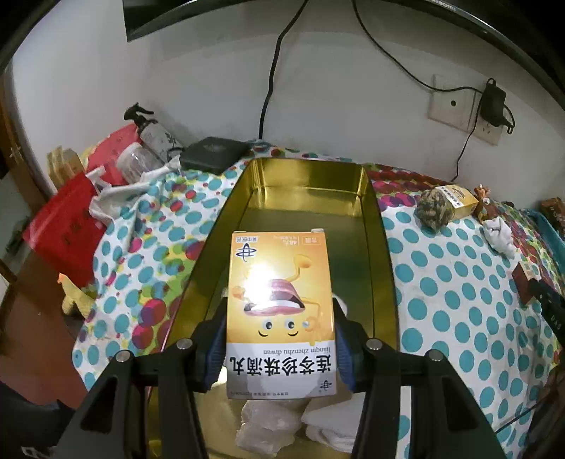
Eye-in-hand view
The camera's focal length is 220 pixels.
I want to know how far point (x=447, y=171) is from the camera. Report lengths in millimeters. Depth: 314 mm.
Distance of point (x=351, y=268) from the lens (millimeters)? I'd say 215 mm.
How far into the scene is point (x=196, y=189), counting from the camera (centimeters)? It's about 32.4 cm away.
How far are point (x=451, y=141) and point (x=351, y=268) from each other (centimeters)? roughly 32.5 cm
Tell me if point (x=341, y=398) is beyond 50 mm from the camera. Yes.
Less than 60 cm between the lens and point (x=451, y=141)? Yes.
